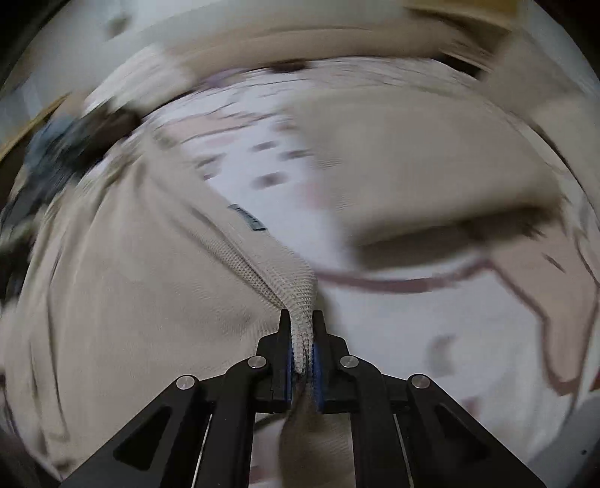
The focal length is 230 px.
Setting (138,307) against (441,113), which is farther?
(441,113)

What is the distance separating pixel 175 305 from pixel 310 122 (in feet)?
0.694

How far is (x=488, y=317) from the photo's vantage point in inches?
5.01

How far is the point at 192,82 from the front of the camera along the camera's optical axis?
57.3 centimetres

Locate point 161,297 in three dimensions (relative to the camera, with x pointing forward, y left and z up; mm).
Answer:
(160, 113, -32)

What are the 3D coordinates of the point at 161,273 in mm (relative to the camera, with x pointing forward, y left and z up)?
(173, 121, -13)

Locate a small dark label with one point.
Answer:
[249,217]

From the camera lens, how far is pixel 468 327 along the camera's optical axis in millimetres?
127

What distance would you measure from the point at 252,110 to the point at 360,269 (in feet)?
1.293

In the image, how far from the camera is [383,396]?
58 millimetres

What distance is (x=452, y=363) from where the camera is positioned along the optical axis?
116mm

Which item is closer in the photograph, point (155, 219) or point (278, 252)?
point (278, 252)

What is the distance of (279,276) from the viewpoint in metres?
0.135

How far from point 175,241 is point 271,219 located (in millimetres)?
92

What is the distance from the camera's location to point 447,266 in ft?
0.516

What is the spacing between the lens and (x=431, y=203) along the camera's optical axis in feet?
0.460

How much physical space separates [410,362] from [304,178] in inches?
7.84

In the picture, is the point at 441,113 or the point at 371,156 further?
the point at 441,113
